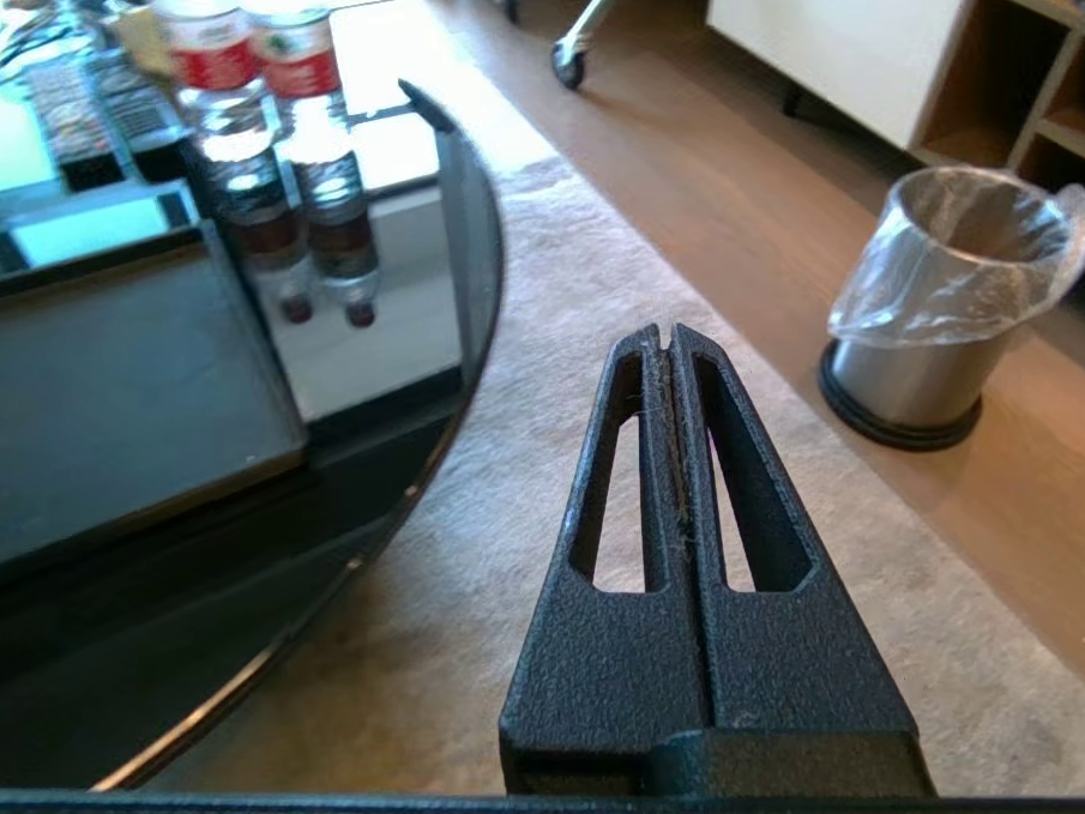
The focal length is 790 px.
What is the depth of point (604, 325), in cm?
117.8
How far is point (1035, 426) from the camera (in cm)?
108.7
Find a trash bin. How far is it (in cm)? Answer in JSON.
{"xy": [929, 296], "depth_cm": 86.3}
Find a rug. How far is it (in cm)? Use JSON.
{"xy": [365, 719], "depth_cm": 77.6}
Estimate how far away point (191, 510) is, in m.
0.43
